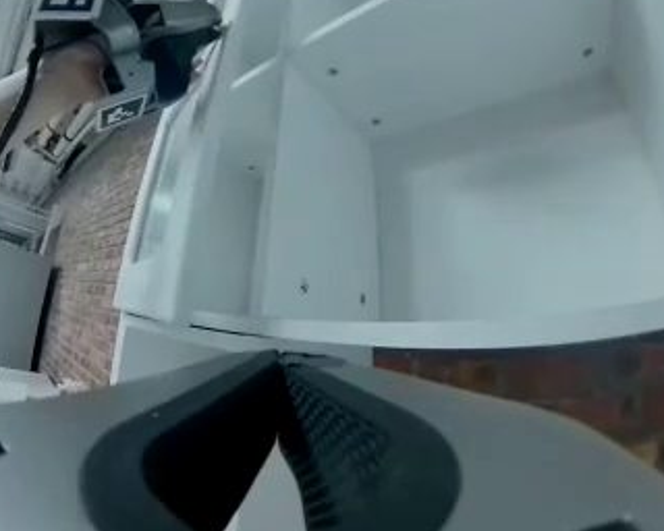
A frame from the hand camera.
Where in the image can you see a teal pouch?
Not in this picture.
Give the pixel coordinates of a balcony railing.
Not in this picture.
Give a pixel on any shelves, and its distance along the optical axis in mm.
(x=526, y=152), 388 mm
